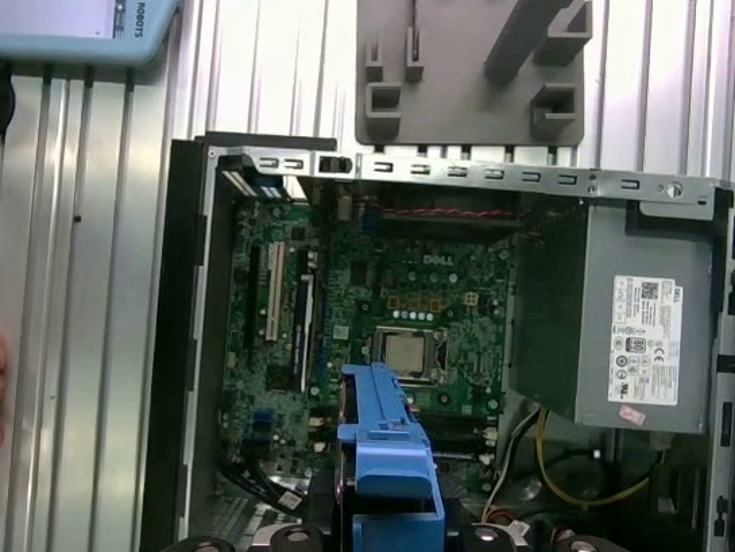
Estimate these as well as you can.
1. How far is the point at (440, 423) away from the point at (662, 506)? In cm, please.
18
2. How far is the point at (312, 265) away from the point at (352, 228)? In cm, please.
8
3. How far is the point at (321, 128) away from the point at (290, 497)? In cm, please.
32
4. For this image, is the camera closer to the point at (312, 265) or not, when compared with the point at (662, 506)? (Y/N)
N
